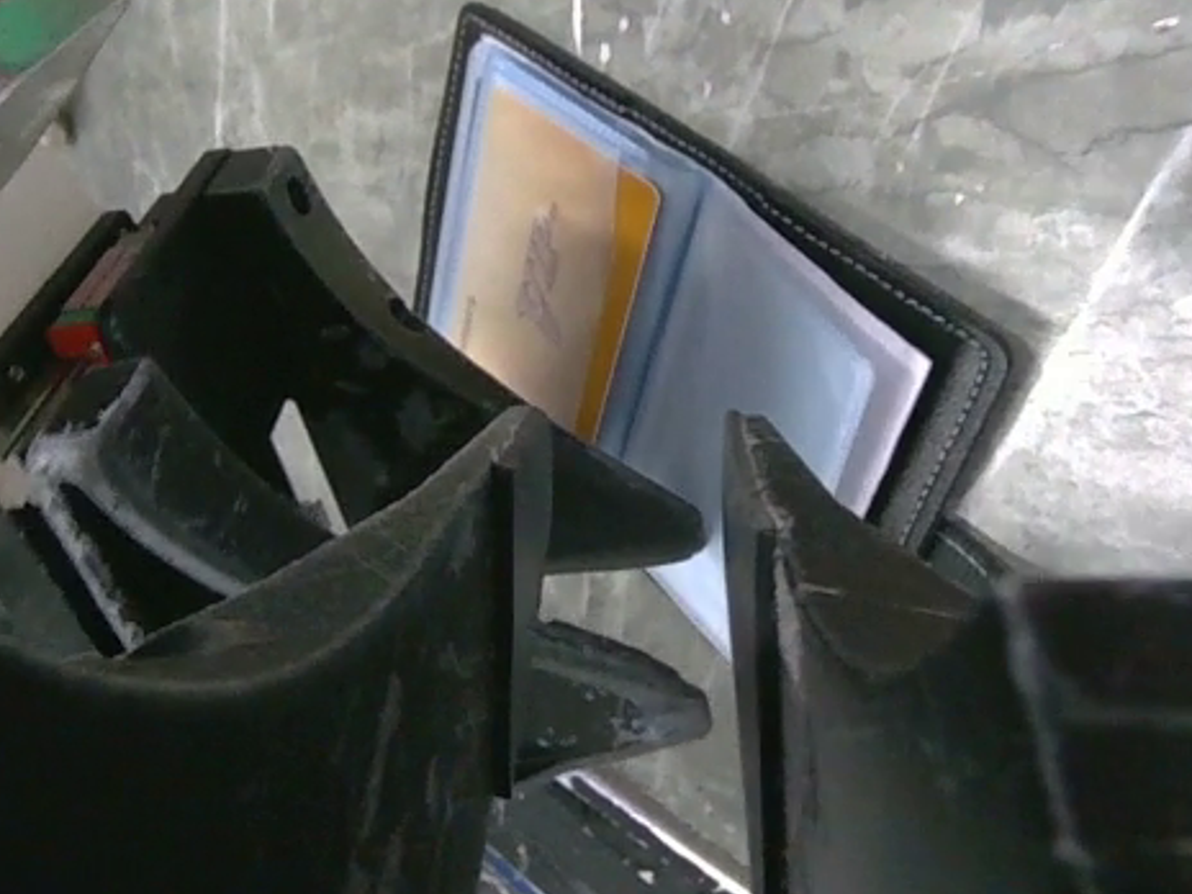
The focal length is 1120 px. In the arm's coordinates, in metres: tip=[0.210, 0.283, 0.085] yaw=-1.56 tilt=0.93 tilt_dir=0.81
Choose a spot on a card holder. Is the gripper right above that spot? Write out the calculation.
Card holder: at (789, 330)
Spot straight below the gripper: (935, 321)
Error right in the image ≈ -0.034 m
Error up in the image ≈ -0.010 m
Image right, in the arm's axes = (cos(yaw), sin(yaw)) = (cos(-1.56), sin(-1.56)) = (0.011, -1.000)
Image up, in the arm's axes = (-sin(yaw), cos(yaw)) = (1.000, 0.011)
Move = error right × image right + error up × image up = -0.034 × (0.011, -1.000) + (-0.010) × (1.000, 0.011) = (-0.010, 0.034) m
Target = tip + move = (0.210, 0.283) + (-0.010, 0.034) = (0.200, 0.317) m
Distance to move = √((-0.010)² + 0.034²) = 0.035 m
Lined up (within 0.02 m)? 0.035 ≥ 0.02, so no
